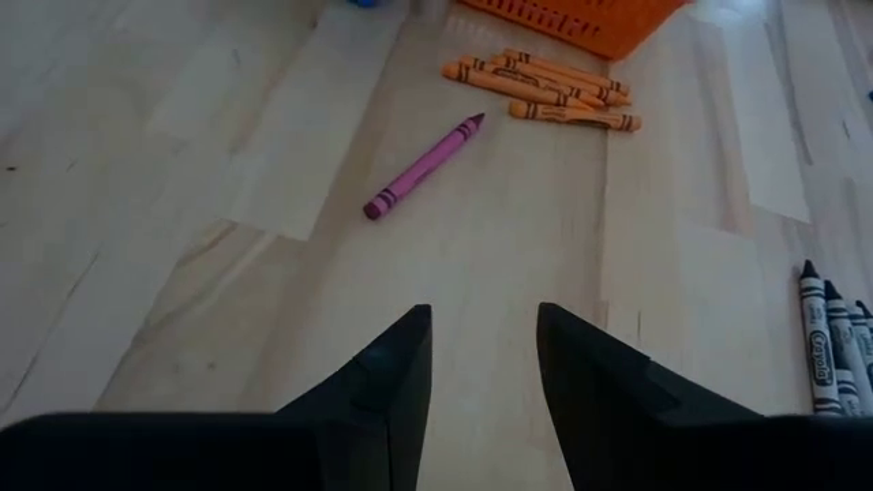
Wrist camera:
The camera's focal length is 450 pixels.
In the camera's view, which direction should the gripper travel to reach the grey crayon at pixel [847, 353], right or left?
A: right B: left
A: right
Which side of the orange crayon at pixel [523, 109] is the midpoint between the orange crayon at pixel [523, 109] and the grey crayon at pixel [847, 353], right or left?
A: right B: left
A: right
